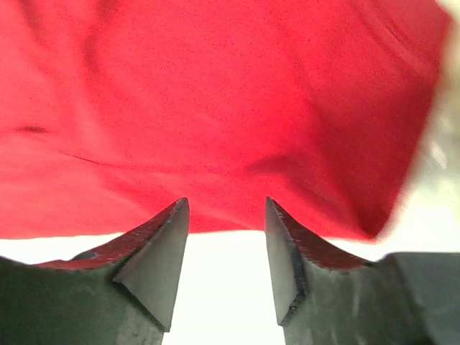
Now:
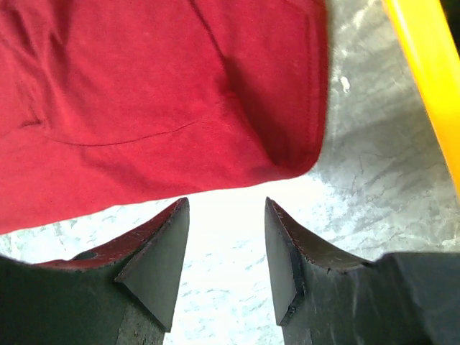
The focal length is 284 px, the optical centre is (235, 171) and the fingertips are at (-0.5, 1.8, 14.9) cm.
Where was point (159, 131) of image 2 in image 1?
[210, 165]
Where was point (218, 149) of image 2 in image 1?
[281, 196]
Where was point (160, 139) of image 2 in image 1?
[211, 173]
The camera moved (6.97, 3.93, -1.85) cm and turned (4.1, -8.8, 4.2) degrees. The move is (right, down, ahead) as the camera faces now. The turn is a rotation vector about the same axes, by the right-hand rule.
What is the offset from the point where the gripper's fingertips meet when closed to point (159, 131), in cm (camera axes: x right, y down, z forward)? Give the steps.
Match in image 1: (210, 165)
Lens distortion: small
Without the rotation = (210, 165) rotated by (-4.1, 8.8, -4.2) degrees = (254, 186)
Parallax in x = 254 - 159 = 95 px
Pixels from centre = 254 - 235 = 19 px
Depth = (focal length * move right - pixels from centre * move ahead) / parallax = (284 * 6.97 - 19 * (-1.85)) / 95 = (1979.48 - (-35.15)) / 95 = 2014.63 / 95 = 21.2 cm
Right of the camera = (x - centre x) * depth / focal length = (159 - 235) * 21.2 / 284 = -5.7 cm
Down from the camera = (y - centre y) * depth / focal length = (131 - 171) * 21.2 / 284 = -3.0 cm
From the fingertips = (right, down, depth) - fingertips = (-5.7, -3.0, 21.2) - (-0.5, 1.8, 14.9) = (-5.2, -4.8, 6.3) cm
Would closing now pinch that exact spot? no
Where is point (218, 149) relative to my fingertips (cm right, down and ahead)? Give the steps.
Match in image 1: (281, 196)
Lens distortion: small
Without the rotation = (281, 196) rotated by (-4.1, 8.8, -4.2) degrees = (330, 213)
Parallax in x = 330 - 218 = 112 px
Pixels from centre = 330 - 235 = 95 px
Depth = (focal length * move right - pixels from centre * move ahead) / parallax = (284 * 6.97 - 95 * (-1.85)) / 112 = (1979.48 - (-175.75)) / 112 = 2155.23 / 112 = 19.2 cm
Right of the camera = (x - centre x) * depth / focal length = (218 - 235) * 19.2 / 284 = -1.1 cm
Down from the camera = (y - centre y) * depth / focal length = (149 - 171) * 19.2 / 284 = -1.5 cm
From the fingertips = (right, down, depth) - fingertips = (-1.1, -1.5, 19.2) - (-0.5, 1.8, 14.9) = (-0.6, -3.3, 4.3) cm
Would closing now pinch that exact spot? no
